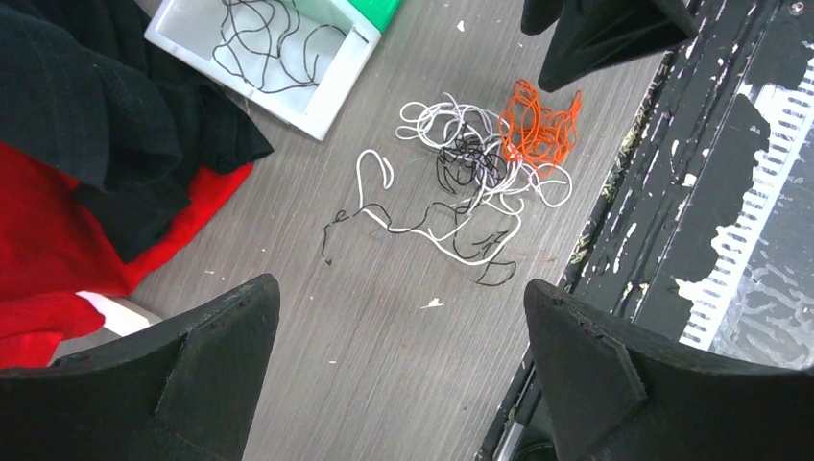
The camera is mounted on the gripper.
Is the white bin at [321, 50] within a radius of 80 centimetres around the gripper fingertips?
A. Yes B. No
A
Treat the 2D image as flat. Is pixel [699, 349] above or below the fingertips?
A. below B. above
A
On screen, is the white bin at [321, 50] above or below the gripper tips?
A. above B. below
A
